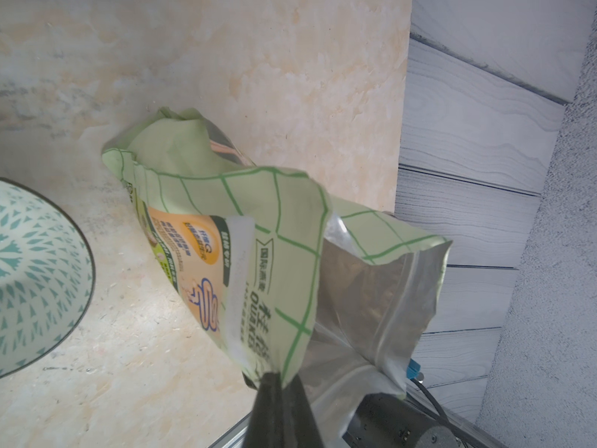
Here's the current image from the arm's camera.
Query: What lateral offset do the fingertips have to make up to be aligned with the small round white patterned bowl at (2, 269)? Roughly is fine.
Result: 189mm left
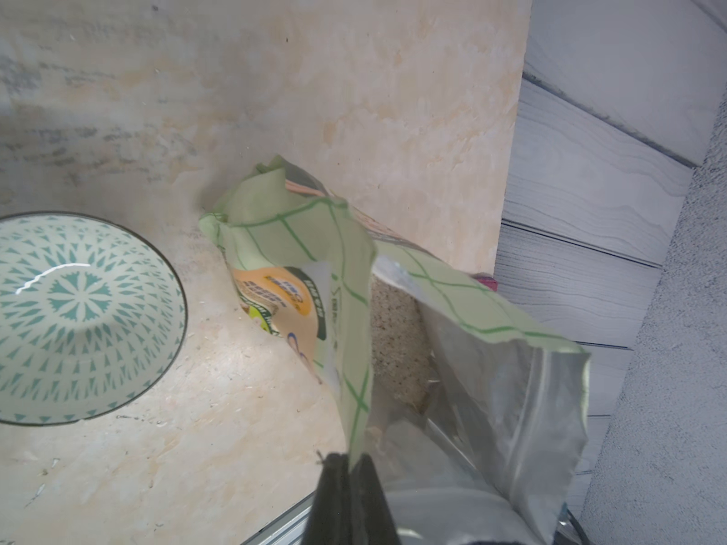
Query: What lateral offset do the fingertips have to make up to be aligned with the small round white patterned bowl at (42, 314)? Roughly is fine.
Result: 189mm left
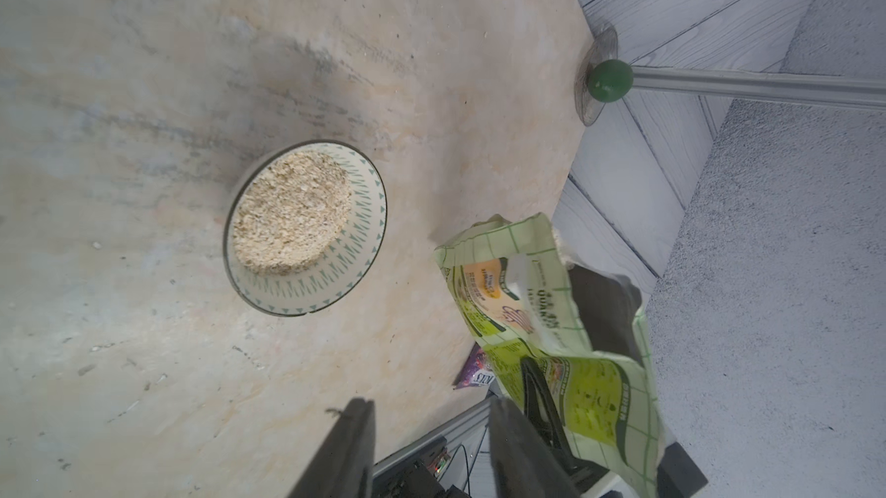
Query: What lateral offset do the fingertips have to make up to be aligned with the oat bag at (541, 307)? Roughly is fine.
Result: 77mm right
